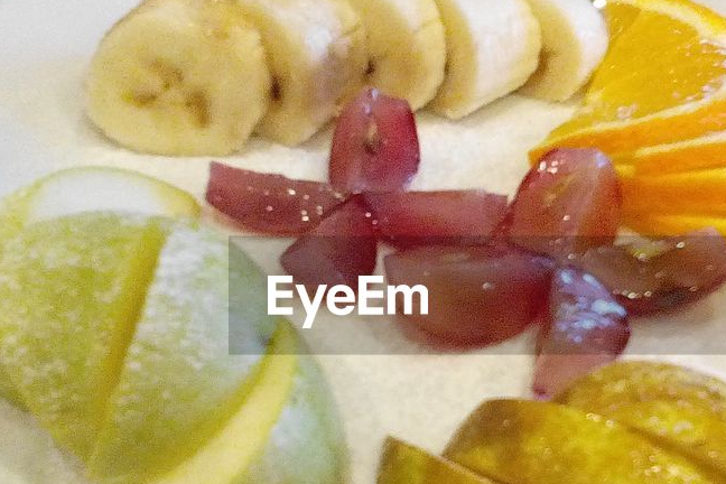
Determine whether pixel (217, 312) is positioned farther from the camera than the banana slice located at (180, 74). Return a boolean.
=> false
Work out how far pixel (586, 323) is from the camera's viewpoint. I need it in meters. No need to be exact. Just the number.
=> 0.25
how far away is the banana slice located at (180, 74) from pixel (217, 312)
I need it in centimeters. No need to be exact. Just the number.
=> 9
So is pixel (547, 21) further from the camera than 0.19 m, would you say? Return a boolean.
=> true
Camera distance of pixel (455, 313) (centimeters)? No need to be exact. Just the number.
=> 25
